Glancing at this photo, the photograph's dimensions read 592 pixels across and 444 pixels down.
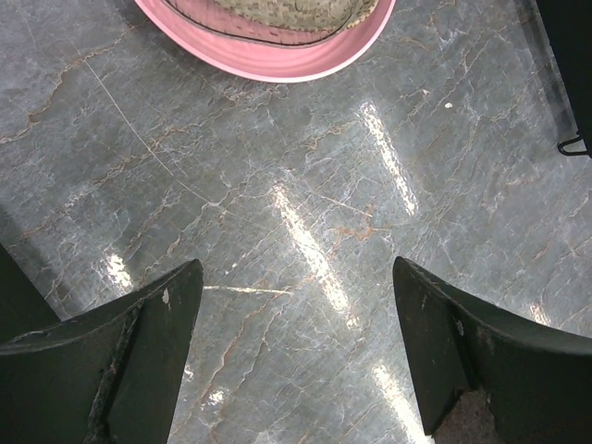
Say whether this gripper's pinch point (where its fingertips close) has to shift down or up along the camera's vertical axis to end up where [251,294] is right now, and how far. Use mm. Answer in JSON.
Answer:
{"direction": "down", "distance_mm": 33}

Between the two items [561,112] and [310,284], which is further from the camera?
[561,112]

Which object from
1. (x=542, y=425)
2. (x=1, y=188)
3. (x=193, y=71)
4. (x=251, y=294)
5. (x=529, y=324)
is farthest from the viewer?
(x=251, y=294)

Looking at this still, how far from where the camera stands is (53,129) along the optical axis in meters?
0.211

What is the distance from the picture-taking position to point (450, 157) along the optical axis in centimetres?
32.2

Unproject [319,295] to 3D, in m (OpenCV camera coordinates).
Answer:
(0.014, 0.056, 0.283)

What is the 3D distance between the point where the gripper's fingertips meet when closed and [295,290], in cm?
13.0

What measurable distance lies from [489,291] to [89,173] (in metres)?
0.354

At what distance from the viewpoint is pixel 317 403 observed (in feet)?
0.950

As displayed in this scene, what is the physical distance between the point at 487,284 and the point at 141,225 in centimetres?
31.1

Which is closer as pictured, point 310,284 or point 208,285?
point 208,285

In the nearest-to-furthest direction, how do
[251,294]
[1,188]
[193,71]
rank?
[1,188]
[193,71]
[251,294]

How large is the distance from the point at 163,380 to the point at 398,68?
0.927 ft

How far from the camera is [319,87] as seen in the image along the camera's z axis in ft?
0.888

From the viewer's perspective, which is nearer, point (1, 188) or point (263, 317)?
point (1, 188)

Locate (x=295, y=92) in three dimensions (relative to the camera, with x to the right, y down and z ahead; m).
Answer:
(-0.004, -0.096, 0.264)

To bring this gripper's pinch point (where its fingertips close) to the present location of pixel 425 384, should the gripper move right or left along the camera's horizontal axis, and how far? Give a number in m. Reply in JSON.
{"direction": "right", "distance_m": 0.040}

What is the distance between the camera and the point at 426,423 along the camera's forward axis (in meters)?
0.110

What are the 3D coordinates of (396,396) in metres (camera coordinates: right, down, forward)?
(0.084, 0.153, 0.318)

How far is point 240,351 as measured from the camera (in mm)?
263

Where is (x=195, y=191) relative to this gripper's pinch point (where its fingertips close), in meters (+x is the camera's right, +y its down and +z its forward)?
(-0.069, -0.040, 0.094)

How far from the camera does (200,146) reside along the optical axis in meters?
0.242

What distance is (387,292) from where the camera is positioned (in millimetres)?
306

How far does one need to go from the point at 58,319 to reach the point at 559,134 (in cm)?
46.8

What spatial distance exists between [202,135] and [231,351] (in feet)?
0.503

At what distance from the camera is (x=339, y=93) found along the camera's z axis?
277mm

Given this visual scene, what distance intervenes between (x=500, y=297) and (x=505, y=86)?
20.4 centimetres
